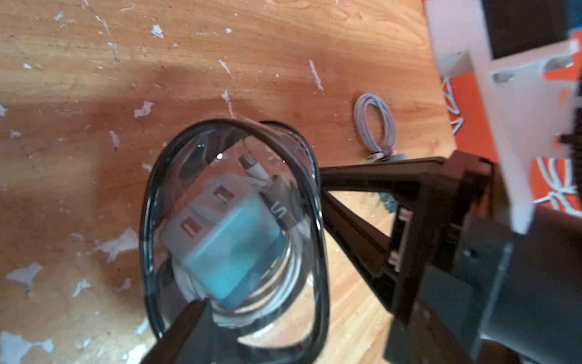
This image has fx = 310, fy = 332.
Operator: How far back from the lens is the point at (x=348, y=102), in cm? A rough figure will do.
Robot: around 31 cm
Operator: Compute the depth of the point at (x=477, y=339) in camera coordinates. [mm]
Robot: around 115 mm
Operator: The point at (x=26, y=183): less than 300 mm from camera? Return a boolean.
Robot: true
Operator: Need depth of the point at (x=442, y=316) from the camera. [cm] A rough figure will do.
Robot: around 12 cm
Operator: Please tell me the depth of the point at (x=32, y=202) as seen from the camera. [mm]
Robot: around 132 mm
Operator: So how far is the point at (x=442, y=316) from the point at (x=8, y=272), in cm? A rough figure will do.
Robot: around 16 cm
